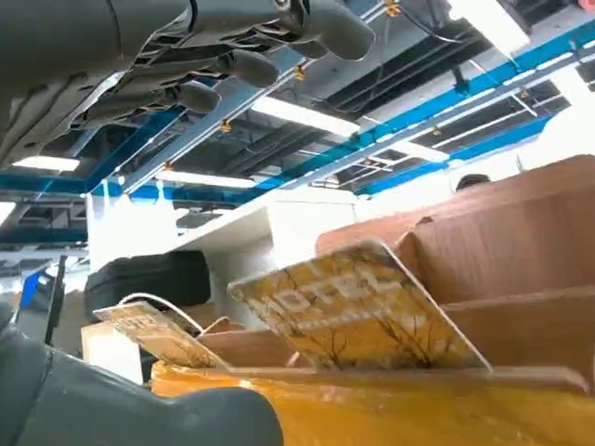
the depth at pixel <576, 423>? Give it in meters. about 0.080 m
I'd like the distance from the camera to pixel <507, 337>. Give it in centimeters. about 12.1 cm
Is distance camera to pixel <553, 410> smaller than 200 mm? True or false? true
